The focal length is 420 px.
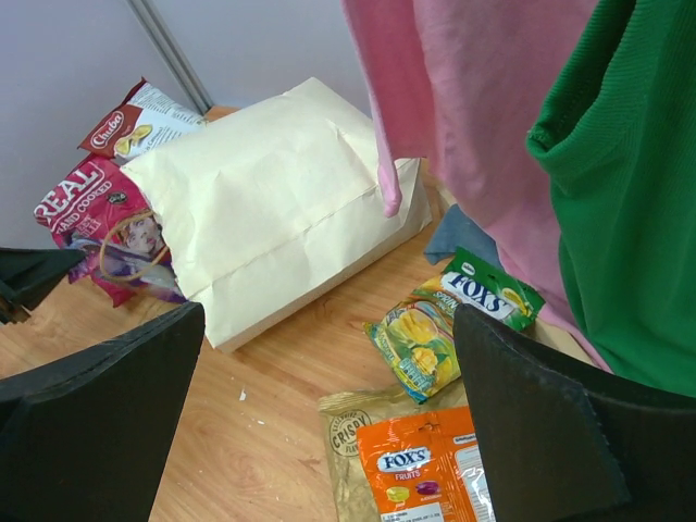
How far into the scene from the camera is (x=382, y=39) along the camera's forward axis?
0.26 metres

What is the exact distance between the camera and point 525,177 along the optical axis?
361 mm

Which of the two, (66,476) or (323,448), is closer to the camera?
(66,476)

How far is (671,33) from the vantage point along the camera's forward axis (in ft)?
0.50

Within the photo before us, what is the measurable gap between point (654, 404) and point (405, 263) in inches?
18.41

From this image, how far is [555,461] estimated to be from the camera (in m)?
0.08

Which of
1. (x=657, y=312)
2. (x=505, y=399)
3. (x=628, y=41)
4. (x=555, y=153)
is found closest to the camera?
(x=505, y=399)

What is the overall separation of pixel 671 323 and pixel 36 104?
2.977 ft

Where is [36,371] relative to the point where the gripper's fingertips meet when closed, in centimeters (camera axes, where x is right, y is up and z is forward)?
(-5.7, -0.4, -6.2)

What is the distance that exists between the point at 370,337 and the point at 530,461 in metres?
0.36

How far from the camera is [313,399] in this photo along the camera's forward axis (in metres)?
0.46

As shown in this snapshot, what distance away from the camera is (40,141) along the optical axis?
71.9 centimetres

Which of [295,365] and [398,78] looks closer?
[398,78]

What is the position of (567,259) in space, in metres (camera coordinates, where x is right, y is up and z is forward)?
(0.158, -0.001, 0.300)

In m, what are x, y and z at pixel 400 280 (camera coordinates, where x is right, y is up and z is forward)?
(0.068, -0.026, 0.517)

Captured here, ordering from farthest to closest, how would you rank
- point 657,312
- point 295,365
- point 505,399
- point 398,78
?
1. point 295,365
2. point 657,312
3. point 398,78
4. point 505,399

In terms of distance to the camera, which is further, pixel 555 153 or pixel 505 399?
pixel 555 153

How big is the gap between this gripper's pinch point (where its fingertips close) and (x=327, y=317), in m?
0.37

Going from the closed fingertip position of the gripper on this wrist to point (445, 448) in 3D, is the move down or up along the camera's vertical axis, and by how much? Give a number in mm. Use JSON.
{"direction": "down", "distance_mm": 134}

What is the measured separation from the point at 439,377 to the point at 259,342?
240mm

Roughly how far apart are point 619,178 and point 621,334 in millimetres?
195

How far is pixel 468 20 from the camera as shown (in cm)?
24.7

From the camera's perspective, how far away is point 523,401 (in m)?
0.09

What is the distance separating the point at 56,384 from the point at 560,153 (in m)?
0.19

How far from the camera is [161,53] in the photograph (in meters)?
0.85

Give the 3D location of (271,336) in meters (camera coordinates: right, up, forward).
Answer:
(-0.091, -0.097, 0.523)

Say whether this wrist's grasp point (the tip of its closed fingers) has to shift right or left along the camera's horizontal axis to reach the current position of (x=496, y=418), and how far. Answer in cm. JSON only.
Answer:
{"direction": "right", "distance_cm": 4.6}
